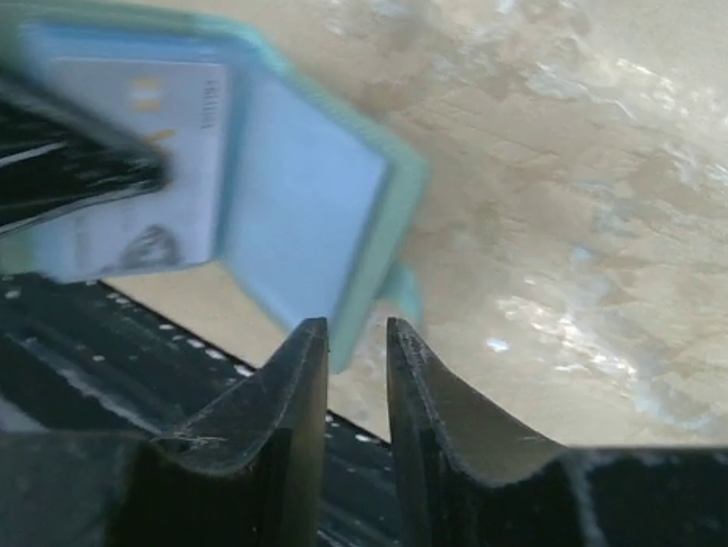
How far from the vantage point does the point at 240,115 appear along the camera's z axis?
20.4cm

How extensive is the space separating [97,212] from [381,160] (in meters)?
0.104

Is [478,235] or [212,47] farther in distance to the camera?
[478,235]

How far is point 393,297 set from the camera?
0.937ft

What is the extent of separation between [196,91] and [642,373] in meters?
0.203

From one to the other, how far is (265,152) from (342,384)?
0.144m

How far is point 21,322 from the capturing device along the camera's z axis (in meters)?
0.385

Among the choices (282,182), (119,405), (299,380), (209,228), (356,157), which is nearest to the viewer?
(299,380)

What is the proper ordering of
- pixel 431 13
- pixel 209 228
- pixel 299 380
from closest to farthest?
pixel 299 380
pixel 209 228
pixel 431 13

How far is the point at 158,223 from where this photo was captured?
0.724 ft

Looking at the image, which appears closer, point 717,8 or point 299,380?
point 299,380

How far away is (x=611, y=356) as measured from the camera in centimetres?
25.6

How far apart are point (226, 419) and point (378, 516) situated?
0.250 meters

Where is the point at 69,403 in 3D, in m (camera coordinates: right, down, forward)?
(-0.181, 0.080, 0.378)

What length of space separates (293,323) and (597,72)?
0.496 ft

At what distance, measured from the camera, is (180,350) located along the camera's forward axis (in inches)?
13.44

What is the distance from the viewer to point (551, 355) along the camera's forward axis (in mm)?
266

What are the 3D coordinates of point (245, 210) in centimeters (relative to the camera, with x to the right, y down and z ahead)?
(-4.3, -2.3, 22.2)

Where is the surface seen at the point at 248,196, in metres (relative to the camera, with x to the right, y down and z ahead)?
(-0.041, -0.027, 0.218)

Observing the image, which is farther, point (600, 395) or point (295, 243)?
point (600, 395)

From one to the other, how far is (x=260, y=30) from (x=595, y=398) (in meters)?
0.225

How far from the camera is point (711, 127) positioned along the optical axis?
225 mm

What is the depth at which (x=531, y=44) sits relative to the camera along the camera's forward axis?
0.799 ft
